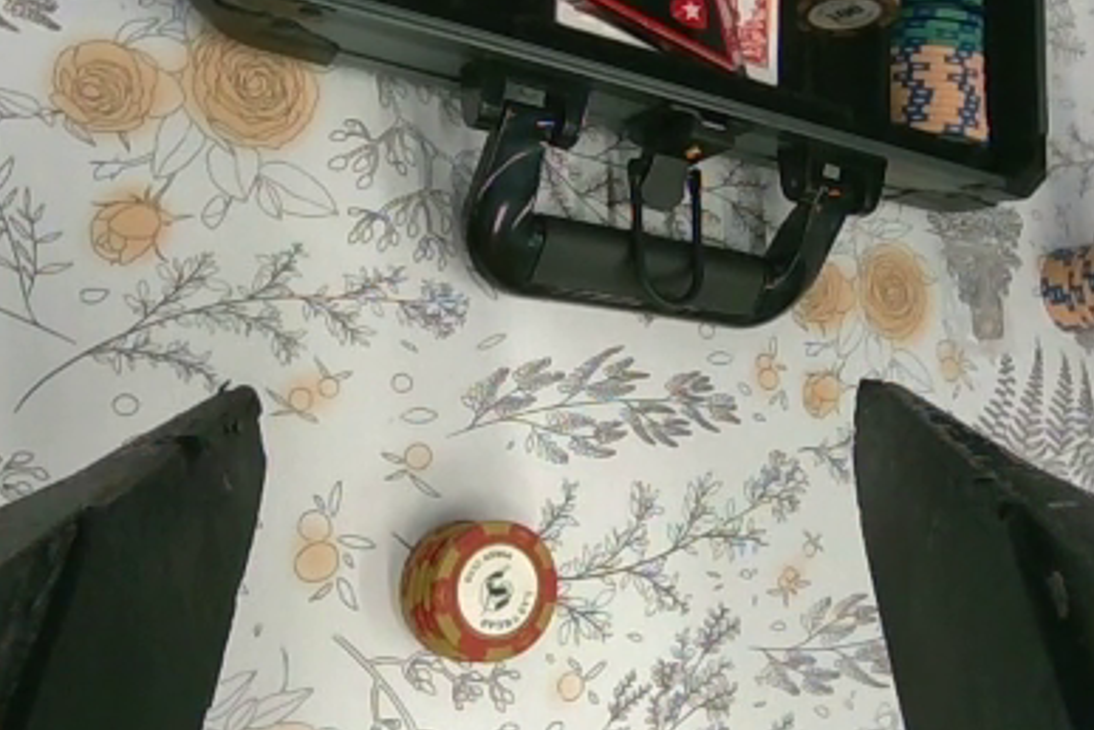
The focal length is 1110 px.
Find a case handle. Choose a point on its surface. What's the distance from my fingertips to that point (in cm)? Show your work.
Where the fingertips would meet: at (552, 416), depth ≈ 14.9 cm
Case handle: at (530, 253), depth ≈ 34.1 cm
Forward = object depth − fingertip depth = 34.1 − 14.9 = 19.2 cm
Right of the fingertips ≈ -1.0 cm
Down from the fingertips ≈ -2.5 cm
Total distance = √(forward² + right² + down²) = √(19.2² + (-1.0)² + (-2.5)²) = 19.4 cm
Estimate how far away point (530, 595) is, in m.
0.326
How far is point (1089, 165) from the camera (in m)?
0.523
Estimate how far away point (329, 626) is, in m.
0.314
